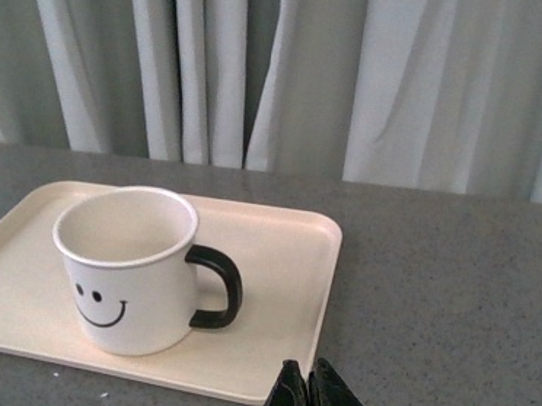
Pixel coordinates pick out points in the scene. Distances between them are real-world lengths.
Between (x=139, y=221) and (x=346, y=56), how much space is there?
0.879 feet

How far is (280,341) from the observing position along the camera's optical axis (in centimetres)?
41.1

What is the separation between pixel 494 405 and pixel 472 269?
0.15 m

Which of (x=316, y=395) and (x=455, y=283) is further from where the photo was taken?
(x=455, y=283)

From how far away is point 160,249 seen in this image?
42.8cm

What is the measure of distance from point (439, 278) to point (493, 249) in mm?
74

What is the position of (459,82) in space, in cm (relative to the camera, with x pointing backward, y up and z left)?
(-52.9, 10.7, -16.8)

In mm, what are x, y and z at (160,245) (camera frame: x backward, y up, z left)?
(-426, -31, 81)

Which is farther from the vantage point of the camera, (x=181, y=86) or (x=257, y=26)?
(x=181, y=86)

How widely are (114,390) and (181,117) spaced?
348 mm

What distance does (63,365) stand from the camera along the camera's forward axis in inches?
15.30

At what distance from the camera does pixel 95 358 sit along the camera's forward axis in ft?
1.28

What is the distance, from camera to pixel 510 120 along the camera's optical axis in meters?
0.56

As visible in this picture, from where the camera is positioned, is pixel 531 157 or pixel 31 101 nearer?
pixel 531 157

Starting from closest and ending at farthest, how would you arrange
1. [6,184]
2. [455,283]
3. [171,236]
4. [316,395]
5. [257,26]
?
[316,395], [171,236], [455,283], [257,26], [6,184]

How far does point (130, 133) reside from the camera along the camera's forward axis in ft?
2.23

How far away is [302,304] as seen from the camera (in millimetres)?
446

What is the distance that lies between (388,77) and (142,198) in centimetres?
25.2

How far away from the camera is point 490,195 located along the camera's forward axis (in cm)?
60.6

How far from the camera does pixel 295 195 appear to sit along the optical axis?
0.60 metres

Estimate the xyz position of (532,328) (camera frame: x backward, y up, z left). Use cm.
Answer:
(-42.9, -9.4, -19.5)

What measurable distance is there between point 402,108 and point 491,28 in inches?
3.87

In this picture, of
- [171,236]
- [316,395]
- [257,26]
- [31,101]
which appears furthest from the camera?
[31,101]
